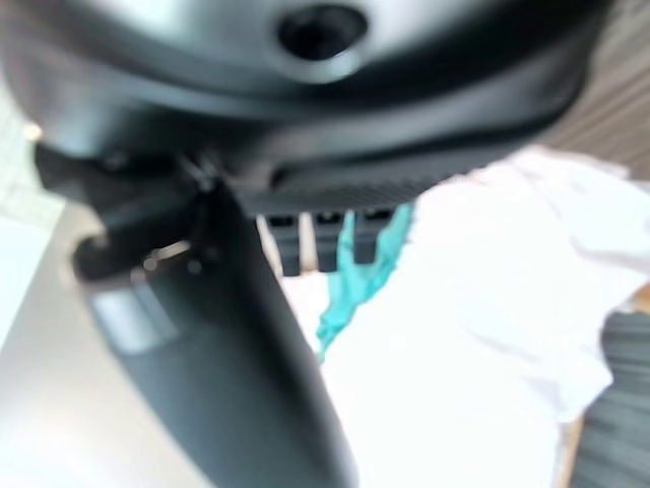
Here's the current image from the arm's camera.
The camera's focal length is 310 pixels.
(1) I need to know if the surface at (373, 240) is closer than 2.6 inches to the camera.
Solution: No.
(2) In this picture, how far from the camera is the surface at (195, 340)? Roughly is fine. Tell me briefly.
Solution: Estimated at 2 inches.
(3) Where along the depth axis is the surface at (115, 212), counting from the camera? Roughly is fine. Tell me briefly.
Solution: 2 inches from the camera.
